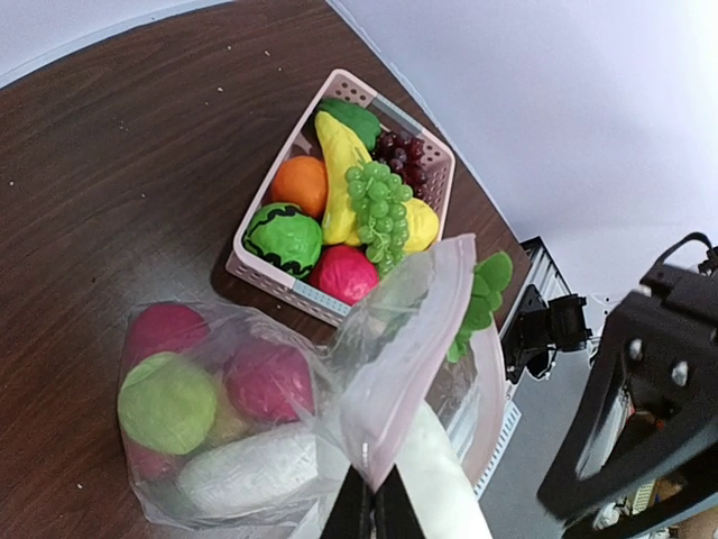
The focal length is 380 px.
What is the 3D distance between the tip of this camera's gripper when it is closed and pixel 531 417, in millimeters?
601

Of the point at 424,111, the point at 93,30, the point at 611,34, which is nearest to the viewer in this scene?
the point at 93,30

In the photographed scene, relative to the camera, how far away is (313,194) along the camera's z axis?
377mm

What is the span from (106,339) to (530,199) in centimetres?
71.9

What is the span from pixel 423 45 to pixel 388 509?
2.366ft

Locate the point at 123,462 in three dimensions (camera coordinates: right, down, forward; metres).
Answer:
(-0.225, 0.166, 0.270)

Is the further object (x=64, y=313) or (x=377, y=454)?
(x=64, y=313)

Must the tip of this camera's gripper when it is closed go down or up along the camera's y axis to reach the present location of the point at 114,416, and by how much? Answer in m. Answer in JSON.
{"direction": "down", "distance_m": 0.071}

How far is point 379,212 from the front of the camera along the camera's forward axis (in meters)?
0.355

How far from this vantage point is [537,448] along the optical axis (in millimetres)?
581

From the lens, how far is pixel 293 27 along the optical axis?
51.9 cm

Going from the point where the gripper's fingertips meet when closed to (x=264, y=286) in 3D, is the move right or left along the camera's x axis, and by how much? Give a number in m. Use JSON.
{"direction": "left", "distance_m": 0.107}

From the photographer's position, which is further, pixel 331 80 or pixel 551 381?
pixel 551 381

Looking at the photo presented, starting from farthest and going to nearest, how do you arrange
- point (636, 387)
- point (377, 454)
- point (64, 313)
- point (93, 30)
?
1. point (93, 30)
2. point (64, 313)
3. point (636, 387)
4. point (377, 454)

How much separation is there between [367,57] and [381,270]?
43.2 cm

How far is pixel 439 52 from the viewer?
0.593 meters

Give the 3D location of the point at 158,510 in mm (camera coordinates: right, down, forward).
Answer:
(-194, 211, 267)

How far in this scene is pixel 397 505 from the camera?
0.229 ft

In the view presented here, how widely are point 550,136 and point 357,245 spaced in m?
0.435

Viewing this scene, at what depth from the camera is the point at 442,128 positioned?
2.282 feet

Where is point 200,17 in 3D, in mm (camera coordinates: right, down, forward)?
(-249, -389, 427)

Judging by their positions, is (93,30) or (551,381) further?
(551,381)

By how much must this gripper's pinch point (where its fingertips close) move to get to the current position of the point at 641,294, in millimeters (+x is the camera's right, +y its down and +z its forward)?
(107, -48, 30)

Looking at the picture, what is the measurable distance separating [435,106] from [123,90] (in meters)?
0.543

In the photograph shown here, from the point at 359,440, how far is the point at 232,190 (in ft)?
1.250

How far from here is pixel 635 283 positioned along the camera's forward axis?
2.141 ft

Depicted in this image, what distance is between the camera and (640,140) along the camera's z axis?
484mm
